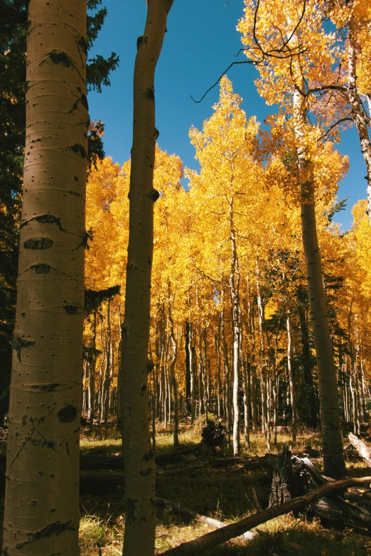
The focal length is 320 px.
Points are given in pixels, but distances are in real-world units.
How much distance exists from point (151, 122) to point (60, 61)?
1.01 meters

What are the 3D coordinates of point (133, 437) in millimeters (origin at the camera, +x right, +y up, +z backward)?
(-309, -943, -1885)

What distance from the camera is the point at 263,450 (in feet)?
33.0

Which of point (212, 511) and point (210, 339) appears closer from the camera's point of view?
point (212, 511)

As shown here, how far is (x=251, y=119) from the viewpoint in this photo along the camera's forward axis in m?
9.88

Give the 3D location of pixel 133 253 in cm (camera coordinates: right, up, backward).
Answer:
(-34, 16, -206)

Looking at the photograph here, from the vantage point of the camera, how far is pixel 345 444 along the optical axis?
1088cm

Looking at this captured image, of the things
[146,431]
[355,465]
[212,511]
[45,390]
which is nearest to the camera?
[45,390]

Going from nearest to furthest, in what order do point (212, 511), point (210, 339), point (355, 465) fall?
point (212, 511)
point (355, 465)
point (210, 339)

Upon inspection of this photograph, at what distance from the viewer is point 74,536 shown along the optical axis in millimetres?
1061

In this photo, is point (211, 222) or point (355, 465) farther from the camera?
point (211, 222)

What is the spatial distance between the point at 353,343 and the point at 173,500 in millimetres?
14094

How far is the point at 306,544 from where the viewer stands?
319cm

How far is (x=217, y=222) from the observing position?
31.8 feet

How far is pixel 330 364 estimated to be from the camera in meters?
4.97

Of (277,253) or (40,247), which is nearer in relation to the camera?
(40,247)

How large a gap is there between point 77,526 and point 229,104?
35.9 feet

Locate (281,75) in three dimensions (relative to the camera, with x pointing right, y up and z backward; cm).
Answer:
(160, 337, -529)

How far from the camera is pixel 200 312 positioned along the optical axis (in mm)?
11953

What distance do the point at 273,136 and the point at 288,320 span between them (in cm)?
741

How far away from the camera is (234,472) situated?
21.0 ft

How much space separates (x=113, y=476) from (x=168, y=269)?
21.5 ft

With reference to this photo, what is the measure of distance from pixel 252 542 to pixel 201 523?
0.94m
